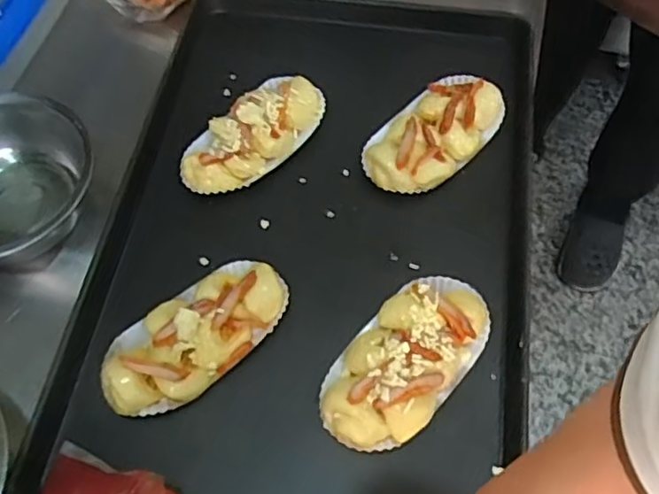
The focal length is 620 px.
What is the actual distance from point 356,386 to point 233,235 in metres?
0.213

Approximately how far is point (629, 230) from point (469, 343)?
1.213 m

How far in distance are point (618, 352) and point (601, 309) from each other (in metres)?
0.109

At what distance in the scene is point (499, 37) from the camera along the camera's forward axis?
0.736 m

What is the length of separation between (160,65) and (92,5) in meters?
0.115

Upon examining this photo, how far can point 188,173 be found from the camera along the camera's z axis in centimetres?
64.4

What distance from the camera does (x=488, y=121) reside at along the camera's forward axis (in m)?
0.665

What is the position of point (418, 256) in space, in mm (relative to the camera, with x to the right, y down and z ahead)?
(89, 9, 622)

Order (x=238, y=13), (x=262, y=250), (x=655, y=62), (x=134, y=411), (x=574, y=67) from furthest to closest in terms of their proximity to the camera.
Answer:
(x=574, y=67) → (x=655, y=62) → (x=238, y=13) → (x=262, y=250) → (x=134, y=411)

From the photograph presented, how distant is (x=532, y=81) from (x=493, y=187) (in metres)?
0.173

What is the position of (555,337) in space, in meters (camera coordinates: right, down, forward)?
(0.520, 0.209, 1.428)

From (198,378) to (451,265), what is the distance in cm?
26.3

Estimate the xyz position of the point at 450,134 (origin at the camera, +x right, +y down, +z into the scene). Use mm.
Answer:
(128, -120, 660)

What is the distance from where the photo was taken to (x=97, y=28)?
86.0 cm

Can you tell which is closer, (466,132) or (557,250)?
(466,132)

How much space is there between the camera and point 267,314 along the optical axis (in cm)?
56.7

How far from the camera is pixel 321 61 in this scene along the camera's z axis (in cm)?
78.7

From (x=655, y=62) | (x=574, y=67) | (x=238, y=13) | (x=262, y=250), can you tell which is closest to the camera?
(x=262, y=250)

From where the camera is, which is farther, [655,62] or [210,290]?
[655,62]

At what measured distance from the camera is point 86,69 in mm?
861

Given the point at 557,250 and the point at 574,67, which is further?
the point at 574,67

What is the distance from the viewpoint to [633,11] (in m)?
0.975

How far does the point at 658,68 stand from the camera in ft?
5.038
